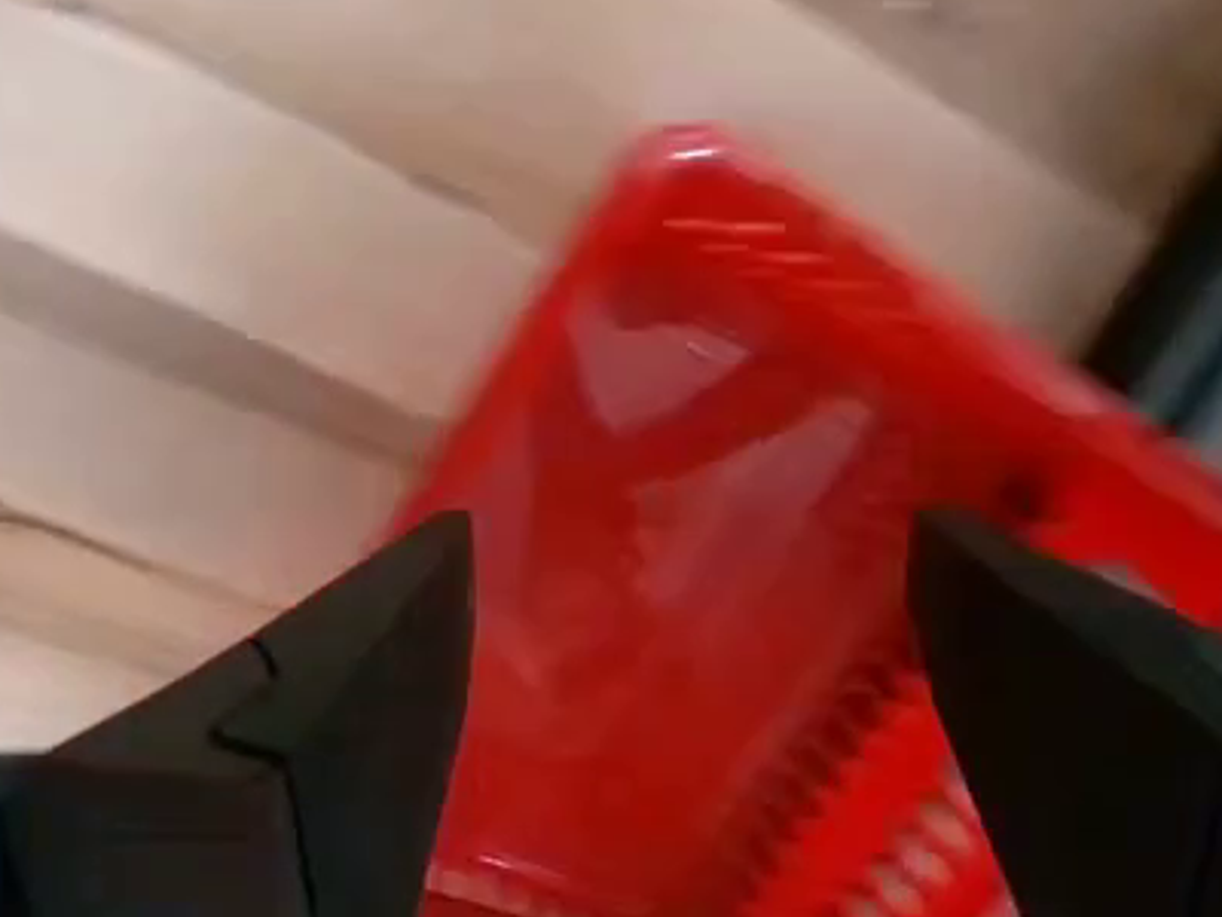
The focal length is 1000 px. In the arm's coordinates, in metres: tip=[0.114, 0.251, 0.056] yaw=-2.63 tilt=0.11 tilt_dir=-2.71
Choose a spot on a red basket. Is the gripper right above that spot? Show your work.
Red basket: pixel (743, 560)
Going straight down, the gripper lands at: (631, 354)
Gap right in the picture ≈ 0.021 m
Gap up in the picture ≈ -0.040 m
Picture right, in the arm's axes = (cos(yaw), sin(yaw)) = (cos(-2.63), sin(-2.63)) = (-0.872, -0.490)
Picture up, in the arm's axes = (-sin(yaw), cos(yaw)) = (0.490, -0.872)
Move = gap right × picture right + gap up × picture up = 0.021 × (-0.872, -0.490) + (-0.040) × (0.490, -0.872) = (-0.038, 0.025) m
Target = tip + move = (0.114, 0.251) + (-0.038, 0.025) = (0.076, 0.276) m
Length of the move = √((-0.038)² + 0.025²) = 0.045 m
Lined up (within 0.02 m)? 0.045 ≥ 0.02, so no
